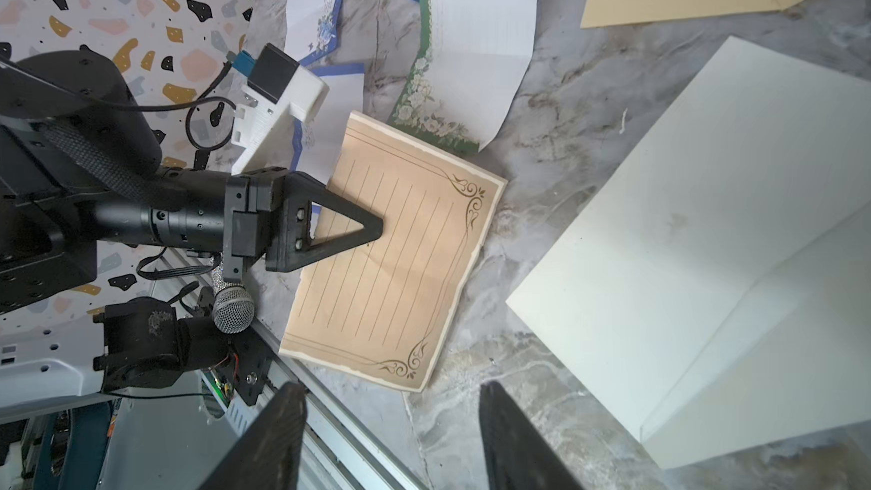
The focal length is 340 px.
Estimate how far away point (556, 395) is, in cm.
23.7
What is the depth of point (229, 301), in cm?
42.6
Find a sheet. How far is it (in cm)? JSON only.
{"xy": [375, 301], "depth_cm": 27.1}
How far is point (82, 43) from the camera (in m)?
0.53
